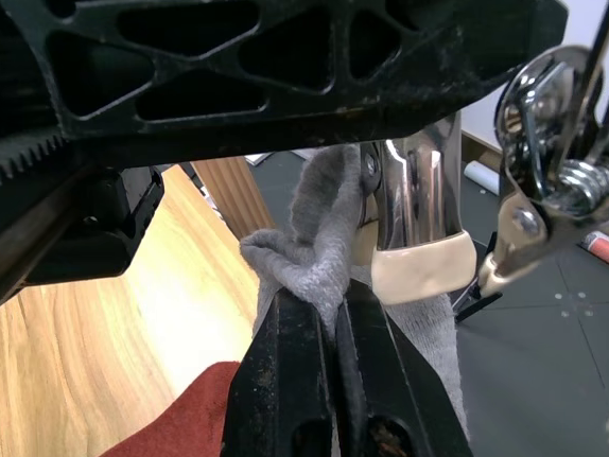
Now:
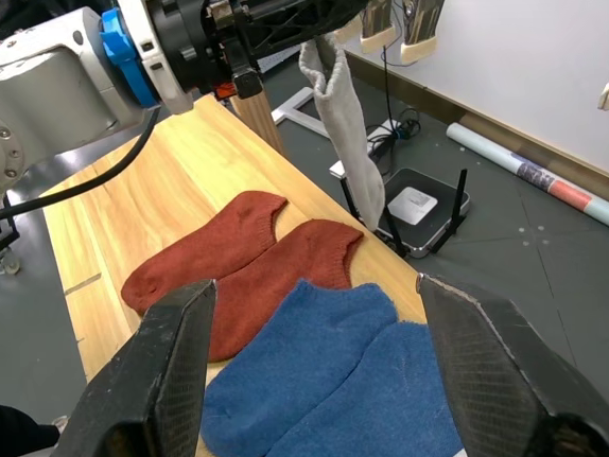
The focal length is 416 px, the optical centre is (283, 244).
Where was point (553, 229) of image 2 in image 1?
[597, 297]
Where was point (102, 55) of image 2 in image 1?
out of view
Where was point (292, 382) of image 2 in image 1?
out of view
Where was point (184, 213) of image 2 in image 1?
[126, 386]
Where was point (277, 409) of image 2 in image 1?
out of view
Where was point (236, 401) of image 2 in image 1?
out of view
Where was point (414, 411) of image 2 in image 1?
out of view
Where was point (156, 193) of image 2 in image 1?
[90, 333]
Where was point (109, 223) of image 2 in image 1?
[18, 381]
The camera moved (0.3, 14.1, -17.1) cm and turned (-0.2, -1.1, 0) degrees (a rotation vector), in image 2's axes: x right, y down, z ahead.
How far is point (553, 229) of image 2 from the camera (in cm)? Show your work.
Same point in image 1: (597, 297)
Lens distortion: small
With the camera's turn undone = (597, 297) rotated by (0.2, 1.1, 0) degrees = (610, 296)
Parallax in y = 296 - 229 = 67 px
Pixels from centre = 296 - 244 = 52 px
Depth = (focal length * move down - pixels from centre * move ahead) / parallax = (416 * 14.1 - 52 * (-17.1)) / 67 = (5865.6 - (-889.2)) / 67 = 6754.8 / 67 = 100.8 cm
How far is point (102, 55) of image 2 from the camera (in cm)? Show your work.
Same point in image 1: out of view, so can't triangulate
Depth ≈ 19.9 cm
